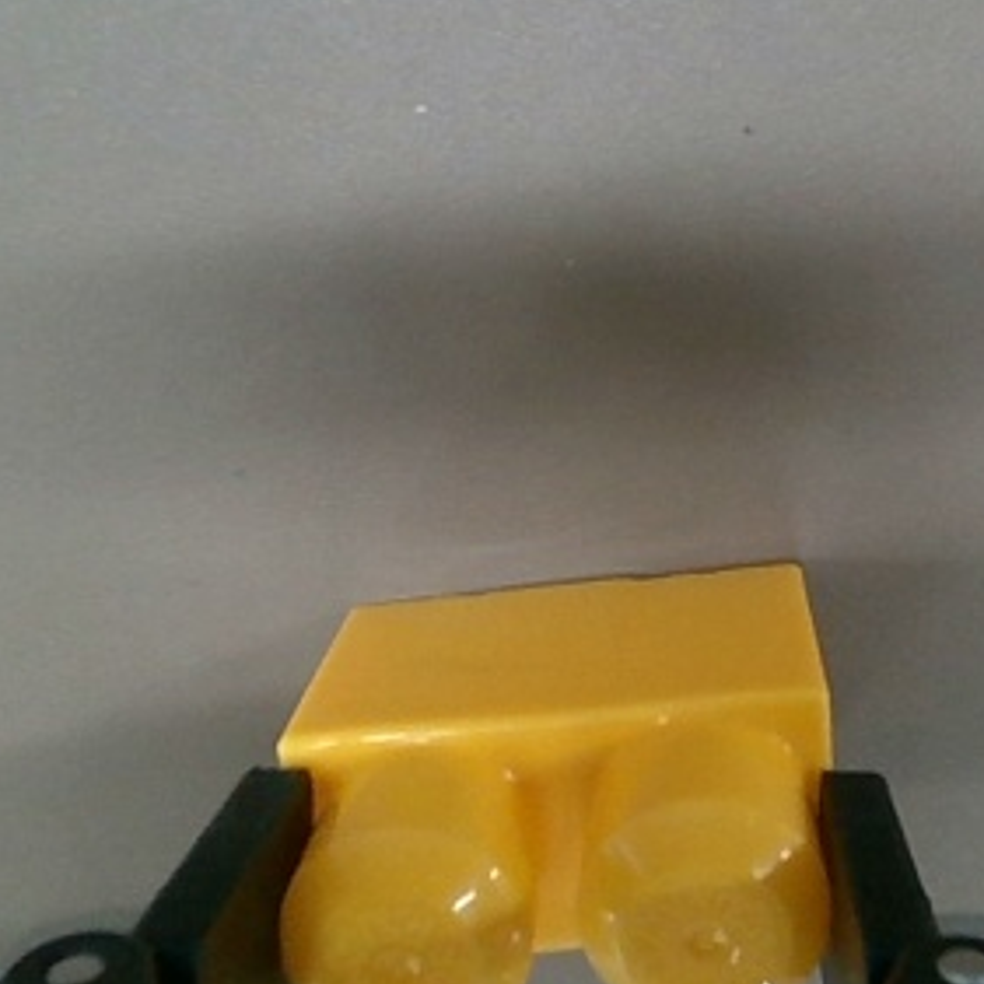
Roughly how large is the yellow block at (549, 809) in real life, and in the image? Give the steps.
Real size: about 5.3 cm
Endpoints: (320, 829), (812, 787)
Apparent size = sqrt((812 - 320)^2 + (829 - 787)^2) = 494 px
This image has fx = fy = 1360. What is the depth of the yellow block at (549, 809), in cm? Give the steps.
Depth = focal length * real size / apparent size = 1360 * 5.3 / 494 = 14.6 cm
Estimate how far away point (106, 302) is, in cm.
17.7
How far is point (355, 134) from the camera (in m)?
0.172
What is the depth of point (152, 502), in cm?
18.3
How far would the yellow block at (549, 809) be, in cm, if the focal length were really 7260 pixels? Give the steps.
Depth = focal length * real size / apparent size = 7260 * 5.3 / 494 = 77.9 cm
